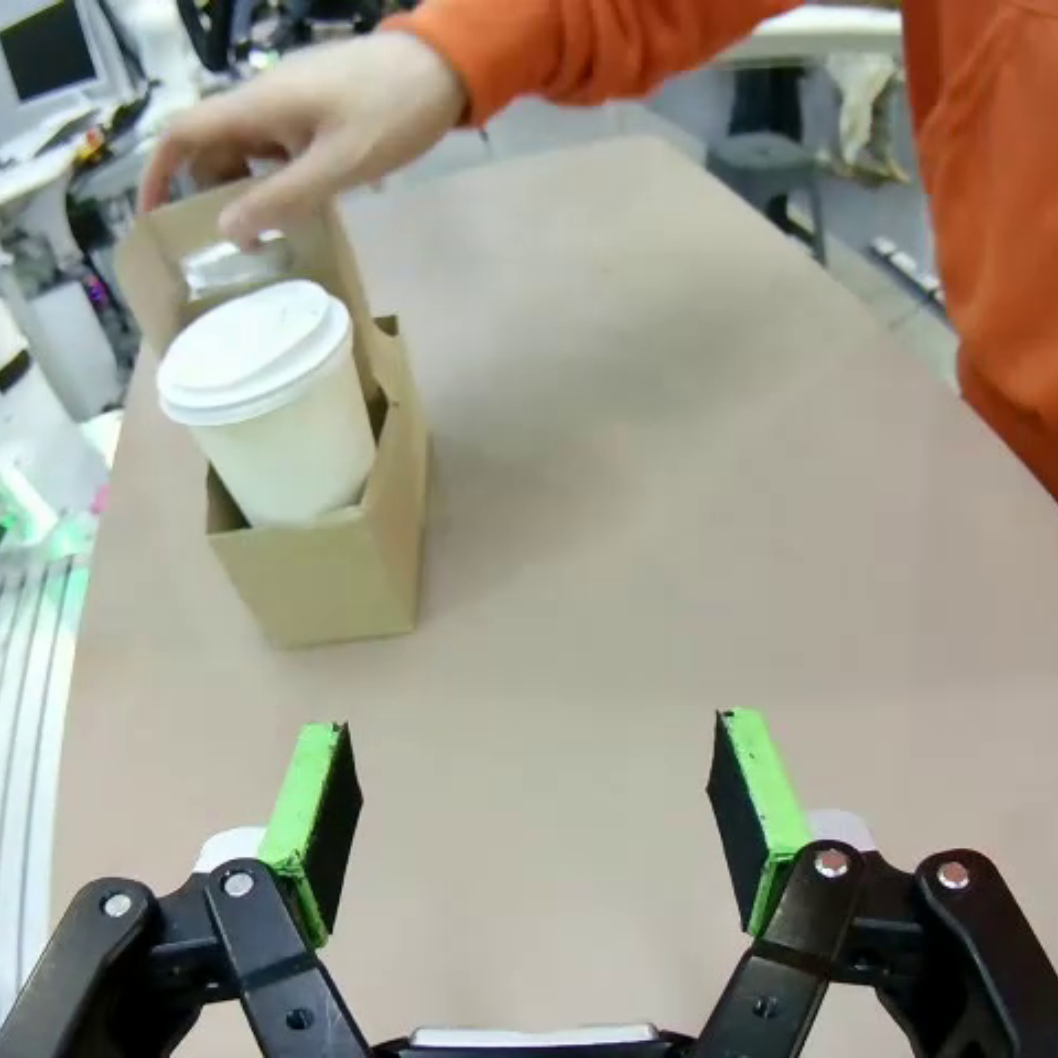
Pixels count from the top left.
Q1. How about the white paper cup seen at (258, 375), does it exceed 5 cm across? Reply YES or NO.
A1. YES

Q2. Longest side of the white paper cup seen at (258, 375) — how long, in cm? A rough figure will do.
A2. Looks like 11 cm.

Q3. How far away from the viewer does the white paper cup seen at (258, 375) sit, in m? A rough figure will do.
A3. 0.31 m.

